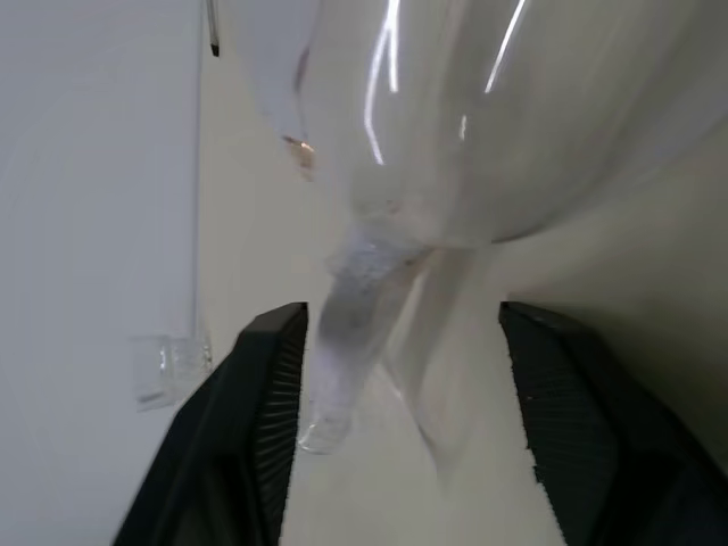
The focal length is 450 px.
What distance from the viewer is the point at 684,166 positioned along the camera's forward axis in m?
0.078

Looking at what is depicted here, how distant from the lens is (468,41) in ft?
0.371

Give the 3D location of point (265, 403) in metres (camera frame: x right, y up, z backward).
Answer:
(-0.013, -0.019, -0.065)

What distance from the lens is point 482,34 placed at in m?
0.109

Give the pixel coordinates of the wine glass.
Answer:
(454, 137)

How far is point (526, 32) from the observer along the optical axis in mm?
99

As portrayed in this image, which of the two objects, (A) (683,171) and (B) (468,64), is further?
(B) (468,64)

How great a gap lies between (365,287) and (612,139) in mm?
62

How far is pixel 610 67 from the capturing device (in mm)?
85

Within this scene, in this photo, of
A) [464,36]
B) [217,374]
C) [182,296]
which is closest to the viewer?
[217,374]

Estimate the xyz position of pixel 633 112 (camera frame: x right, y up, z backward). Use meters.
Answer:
(0.052, 0.030, -0.083)

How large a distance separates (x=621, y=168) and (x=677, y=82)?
1.6 centimetres

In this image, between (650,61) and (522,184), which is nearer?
(650,61)

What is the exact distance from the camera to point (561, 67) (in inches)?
3.70

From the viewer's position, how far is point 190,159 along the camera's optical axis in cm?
50.6

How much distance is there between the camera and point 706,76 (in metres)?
0.073

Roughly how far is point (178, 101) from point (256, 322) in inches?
18.12

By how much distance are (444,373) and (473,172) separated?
51 mm
